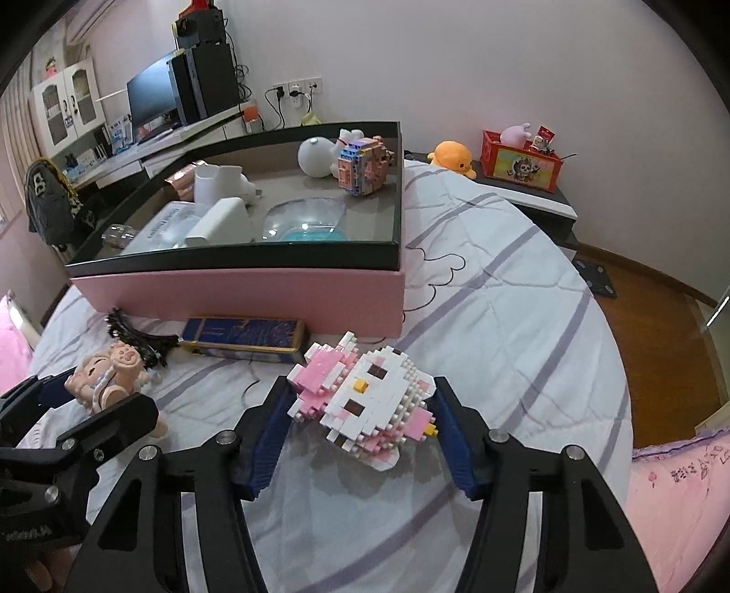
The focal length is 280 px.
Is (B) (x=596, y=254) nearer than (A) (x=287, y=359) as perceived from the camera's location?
No

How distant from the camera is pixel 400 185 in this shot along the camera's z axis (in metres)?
0.144

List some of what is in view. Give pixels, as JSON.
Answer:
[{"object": "doll", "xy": [105, 370]}]

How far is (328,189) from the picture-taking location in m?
0.257

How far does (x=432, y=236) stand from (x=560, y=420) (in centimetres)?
15.1

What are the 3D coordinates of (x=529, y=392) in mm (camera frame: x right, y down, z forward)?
(85, 40, 118)

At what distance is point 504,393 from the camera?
0.394 feet

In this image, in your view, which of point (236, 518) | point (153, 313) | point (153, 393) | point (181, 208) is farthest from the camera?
point (181, 208)

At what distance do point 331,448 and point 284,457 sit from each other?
0.072 feet

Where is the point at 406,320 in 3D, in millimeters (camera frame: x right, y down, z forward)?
(26, 5, 153)

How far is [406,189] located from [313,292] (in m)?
0.176

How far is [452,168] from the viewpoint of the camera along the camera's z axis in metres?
0.900

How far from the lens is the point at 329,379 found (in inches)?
3.91

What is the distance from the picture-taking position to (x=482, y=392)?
0.122 m

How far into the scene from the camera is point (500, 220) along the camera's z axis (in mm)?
210

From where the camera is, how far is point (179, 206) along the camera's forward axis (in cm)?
19.2

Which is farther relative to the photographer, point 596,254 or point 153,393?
point 596,254

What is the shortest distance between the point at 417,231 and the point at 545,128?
49.40 inches
